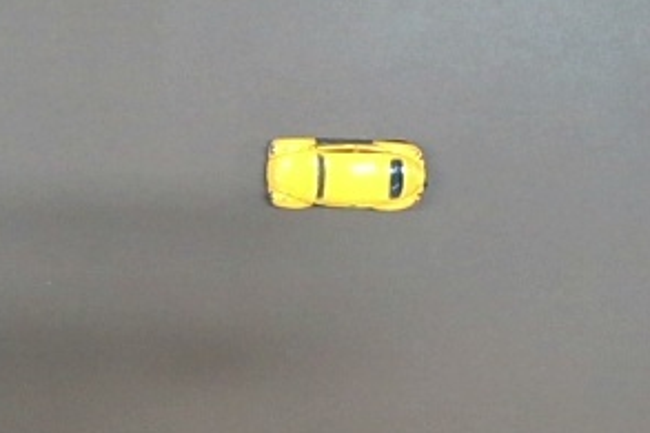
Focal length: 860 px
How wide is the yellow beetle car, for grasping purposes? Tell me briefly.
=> Approximately 4.5 cm.
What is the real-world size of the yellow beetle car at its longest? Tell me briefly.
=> About 10.3 cm.
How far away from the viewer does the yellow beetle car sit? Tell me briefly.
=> 55.1 cm or so.
